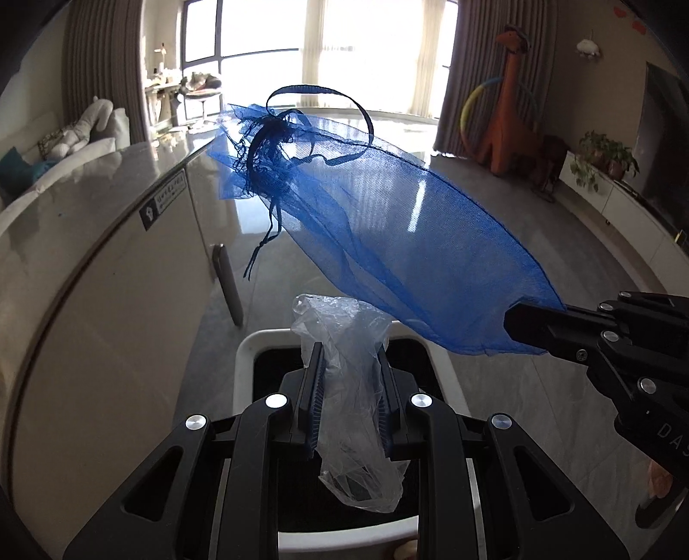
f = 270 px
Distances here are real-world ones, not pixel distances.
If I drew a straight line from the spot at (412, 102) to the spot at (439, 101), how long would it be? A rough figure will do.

That's roughly 0.4 metres.

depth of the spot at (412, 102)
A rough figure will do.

The depth is 2.9 metres.

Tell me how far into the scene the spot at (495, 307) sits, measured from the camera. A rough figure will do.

I'd say 0.1 metres.

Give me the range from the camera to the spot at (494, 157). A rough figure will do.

It's 1.6 metres away.

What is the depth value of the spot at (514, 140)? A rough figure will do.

1.4 metres, roughly.

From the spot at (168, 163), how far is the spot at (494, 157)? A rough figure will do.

Approximately 2.0 metres.

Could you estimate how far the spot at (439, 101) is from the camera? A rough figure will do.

Roughly 2.9 metres.

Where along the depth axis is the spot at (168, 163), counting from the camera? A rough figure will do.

I'd estimate 0.3 metres.

